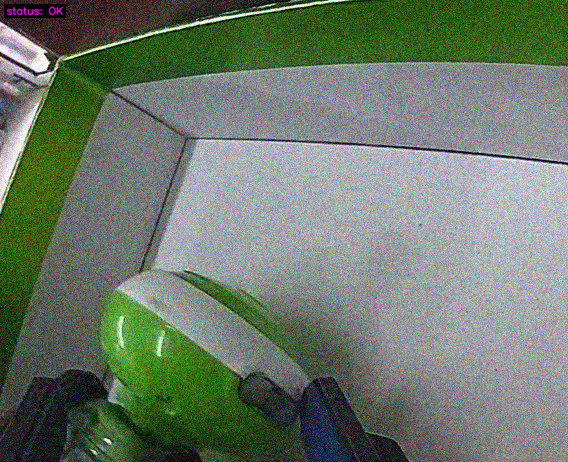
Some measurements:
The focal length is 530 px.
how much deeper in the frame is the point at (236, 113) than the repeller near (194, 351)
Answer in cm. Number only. 6.1
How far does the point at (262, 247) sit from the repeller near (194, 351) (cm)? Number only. 6.7
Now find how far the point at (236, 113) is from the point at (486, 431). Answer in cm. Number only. 12.0
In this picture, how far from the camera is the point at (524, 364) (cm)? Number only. 11.7
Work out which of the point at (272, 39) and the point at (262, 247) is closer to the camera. point at (272, 39)
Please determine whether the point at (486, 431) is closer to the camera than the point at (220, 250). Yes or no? Yes.
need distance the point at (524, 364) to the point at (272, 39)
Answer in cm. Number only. 9.8
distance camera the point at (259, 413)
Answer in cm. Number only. 11.0
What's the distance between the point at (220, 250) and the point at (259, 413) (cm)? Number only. 8.0
